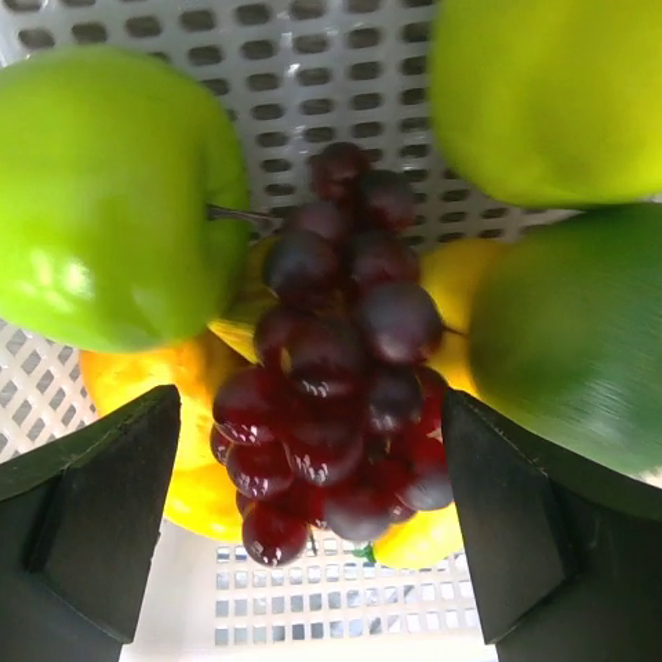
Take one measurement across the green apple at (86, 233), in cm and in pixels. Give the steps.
Actual size: about 7.1 cm
Edge pixels: (86, 46), (86, 349)
Size in pixels = 349 - 46 = 303 px
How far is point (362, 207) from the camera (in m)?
0.157
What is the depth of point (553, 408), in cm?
13.7
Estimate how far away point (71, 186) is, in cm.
11.2
